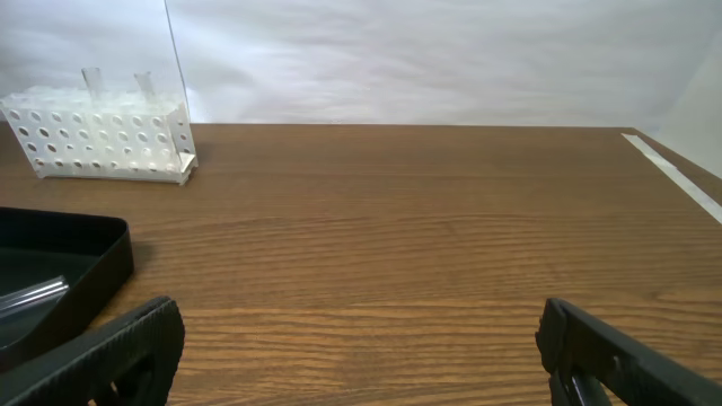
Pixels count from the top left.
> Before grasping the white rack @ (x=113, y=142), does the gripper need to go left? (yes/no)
yes
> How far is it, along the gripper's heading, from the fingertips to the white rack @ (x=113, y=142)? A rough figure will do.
30 cm
